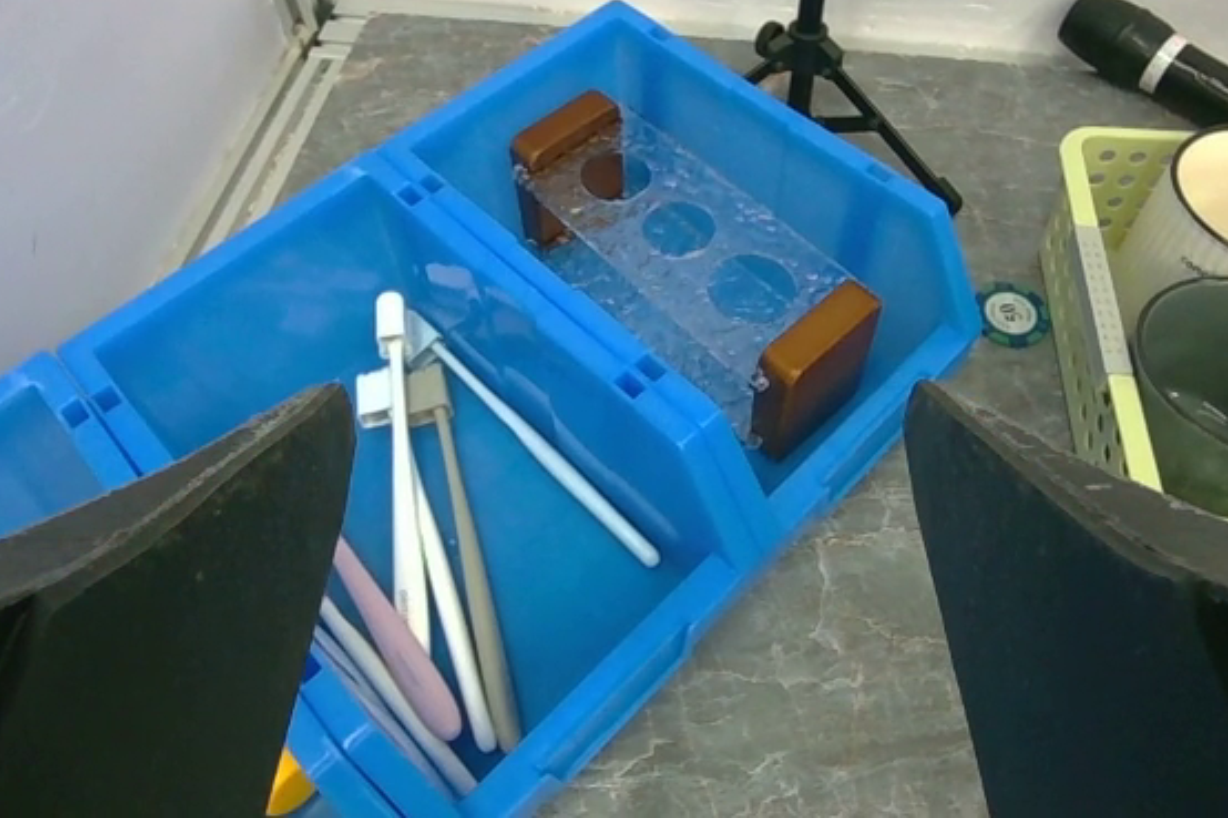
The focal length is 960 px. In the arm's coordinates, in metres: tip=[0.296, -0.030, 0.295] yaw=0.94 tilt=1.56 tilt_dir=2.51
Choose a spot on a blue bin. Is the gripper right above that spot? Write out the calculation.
Blue bin: pixel (249, 331)
Where the gripper would land: (642, 795)
Offset right in the image ≈ -0.172 m
Offset up in the image ≈ 0.174 m
Image right, in the arm's axes = (cos(yaw), sin(yaw)) = (cos(0.94), sin(0.94)) = (0.590, 0.808)
Image up, in the arm's axes = (-sin(yaw), cos(yaw)) = (-0.808, 0.590)
Move = offset right · image right + offset up · image up = -0.172 · (0.590, 0.808) + 0.174 · (-0.808, 0.590) = (-0.242, -0.036) m
Target = tip + move = (0.296, -0.030) + (-0.242, -0.036) = (0.054, -0.066) m
Length of the move = √((-0.242)² + (-0.036)²) = 0.245 m
Lined up (within 0.02 m)? 0.245 ≥ 0.02, so no
